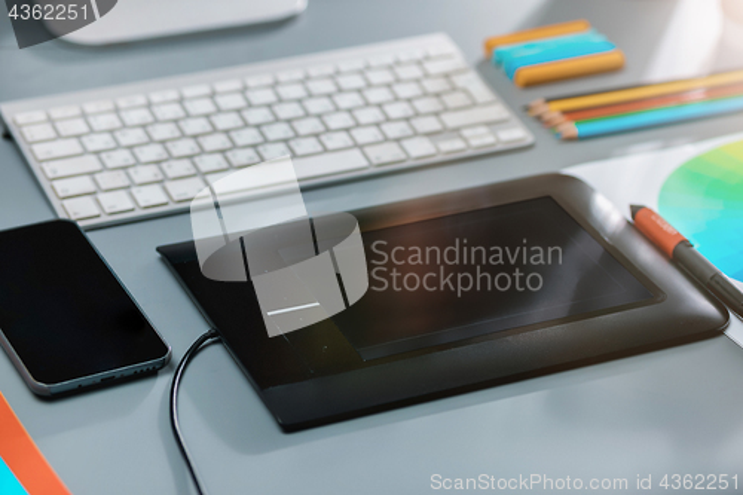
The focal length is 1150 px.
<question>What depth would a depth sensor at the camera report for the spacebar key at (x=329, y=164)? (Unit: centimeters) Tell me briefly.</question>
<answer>The depth is 69.8 centimeters.</answer>
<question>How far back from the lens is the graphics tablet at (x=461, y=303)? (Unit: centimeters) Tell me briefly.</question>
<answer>60.5 centimeters from the camera.</answer>
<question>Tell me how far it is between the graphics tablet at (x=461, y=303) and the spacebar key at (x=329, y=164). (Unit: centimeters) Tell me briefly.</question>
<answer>That's roughly 14.3 centimeters.</answer>
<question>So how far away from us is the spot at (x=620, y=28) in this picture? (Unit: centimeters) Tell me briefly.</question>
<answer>Roughly 86.1 centimeters.</answer>
